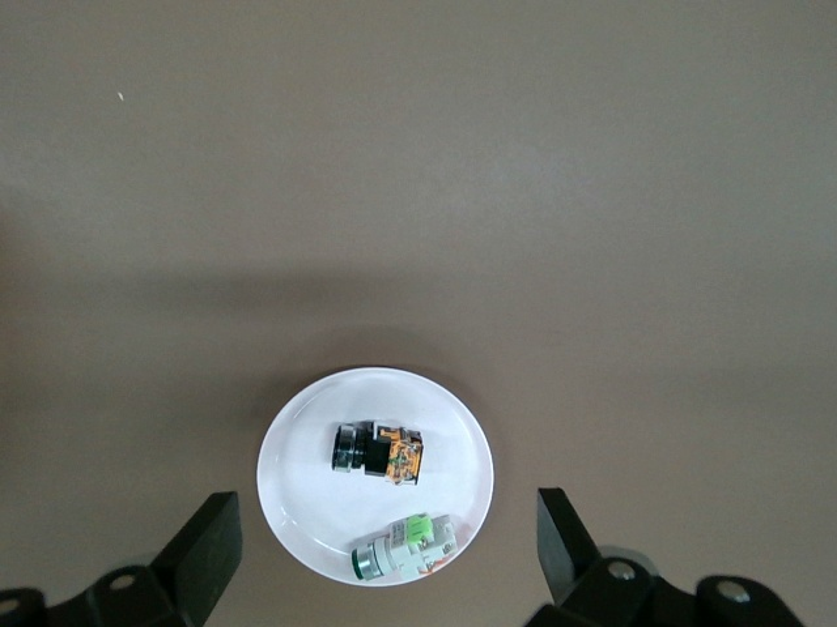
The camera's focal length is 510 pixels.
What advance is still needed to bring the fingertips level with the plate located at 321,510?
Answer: approximately 23.7 centimetres
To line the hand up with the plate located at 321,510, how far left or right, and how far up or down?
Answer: 6.9 centimetres left and 12.8 centimetres down
